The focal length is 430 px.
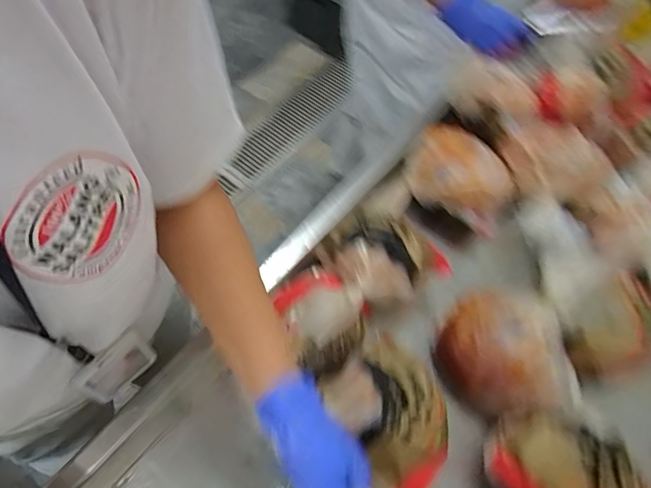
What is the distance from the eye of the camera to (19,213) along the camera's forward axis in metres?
0.20

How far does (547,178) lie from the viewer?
63.7cm

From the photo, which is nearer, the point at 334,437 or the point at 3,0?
the point at 3,0

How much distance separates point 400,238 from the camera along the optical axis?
1.717 ft

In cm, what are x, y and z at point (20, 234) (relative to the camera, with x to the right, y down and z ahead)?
(-15.5, -0.5, 20.2)

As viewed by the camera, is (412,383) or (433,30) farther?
(433,30)

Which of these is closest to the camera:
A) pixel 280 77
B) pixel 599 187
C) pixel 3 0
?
pixel 3 0

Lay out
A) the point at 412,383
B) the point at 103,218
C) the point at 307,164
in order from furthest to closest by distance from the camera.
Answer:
the point at 307,164, the point at 412,383, the point at 103,218

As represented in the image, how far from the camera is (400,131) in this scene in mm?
1038

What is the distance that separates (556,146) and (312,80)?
1516 millimetres

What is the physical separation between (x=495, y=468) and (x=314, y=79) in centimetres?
181.8

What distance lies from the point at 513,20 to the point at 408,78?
21.4 cm

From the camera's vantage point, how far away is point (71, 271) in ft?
0.79

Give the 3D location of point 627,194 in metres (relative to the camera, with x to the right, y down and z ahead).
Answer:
(0.404, -0.068, 0.644)

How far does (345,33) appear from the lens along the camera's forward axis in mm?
1022

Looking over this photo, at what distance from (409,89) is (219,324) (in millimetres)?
760

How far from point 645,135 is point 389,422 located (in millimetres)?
591

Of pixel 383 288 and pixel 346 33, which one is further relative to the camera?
pixel 346 33

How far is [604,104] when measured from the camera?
2.389 feet

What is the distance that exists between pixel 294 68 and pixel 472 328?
5.928ft

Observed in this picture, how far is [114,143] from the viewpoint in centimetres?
22.5

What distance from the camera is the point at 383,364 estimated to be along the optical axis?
462 mm

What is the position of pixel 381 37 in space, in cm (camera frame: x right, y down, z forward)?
(11.2, -43.2, 92.1)
